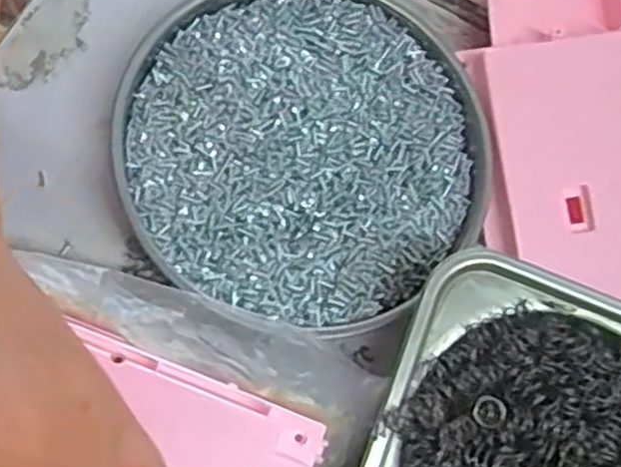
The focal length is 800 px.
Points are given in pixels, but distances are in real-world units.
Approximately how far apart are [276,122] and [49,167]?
85mm

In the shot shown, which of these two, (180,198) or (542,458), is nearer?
(542,458)

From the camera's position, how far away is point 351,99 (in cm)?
30.1

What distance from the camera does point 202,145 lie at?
28.7 centimetres

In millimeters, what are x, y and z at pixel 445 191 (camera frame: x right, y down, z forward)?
(50, -16, 299)

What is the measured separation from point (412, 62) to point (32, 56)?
0.14 meters

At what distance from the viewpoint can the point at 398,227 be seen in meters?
0.29

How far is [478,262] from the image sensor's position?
0.857 feet

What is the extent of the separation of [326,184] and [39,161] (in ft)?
0.35

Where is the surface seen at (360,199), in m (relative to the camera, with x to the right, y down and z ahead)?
(0.019, -0.013, 0.300)

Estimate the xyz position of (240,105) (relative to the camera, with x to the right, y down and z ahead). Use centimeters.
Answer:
(-2.6, -4.7, 28.9)

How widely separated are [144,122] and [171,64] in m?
0.03

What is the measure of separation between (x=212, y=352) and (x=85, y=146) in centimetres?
9.4

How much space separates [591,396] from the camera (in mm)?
256

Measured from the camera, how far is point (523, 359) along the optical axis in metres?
0.26

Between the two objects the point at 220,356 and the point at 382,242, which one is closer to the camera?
the point at 220,356

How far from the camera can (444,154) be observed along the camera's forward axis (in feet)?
1.00

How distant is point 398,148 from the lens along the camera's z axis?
30.4 centimetres

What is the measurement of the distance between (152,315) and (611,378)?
5.83 inches

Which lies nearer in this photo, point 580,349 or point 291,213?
point 580,349

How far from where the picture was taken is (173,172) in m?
0.28
